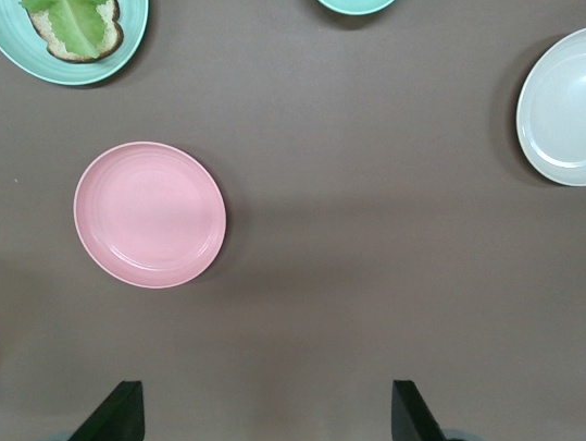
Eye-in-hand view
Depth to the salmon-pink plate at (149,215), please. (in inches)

Approx. 22.6in

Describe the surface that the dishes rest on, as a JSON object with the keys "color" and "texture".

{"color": "grayish brown", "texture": "smooth"}

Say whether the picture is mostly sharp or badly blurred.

Mostly sharp

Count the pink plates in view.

Just one

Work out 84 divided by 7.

12

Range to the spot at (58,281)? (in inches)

Approx. 23.5in

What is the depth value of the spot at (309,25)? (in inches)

Approx. 20.6in

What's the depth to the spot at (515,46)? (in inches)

Approx. 21.0in

